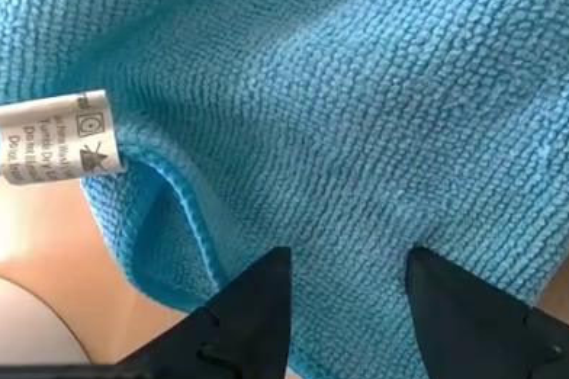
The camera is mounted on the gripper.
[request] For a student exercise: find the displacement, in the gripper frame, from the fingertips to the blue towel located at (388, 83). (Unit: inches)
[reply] right by 0.2 in, up by 1.7 in and forward by 0.1 in
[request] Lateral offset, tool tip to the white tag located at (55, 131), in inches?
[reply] left by 2.6 in
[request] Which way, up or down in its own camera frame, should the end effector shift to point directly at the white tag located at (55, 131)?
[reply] up
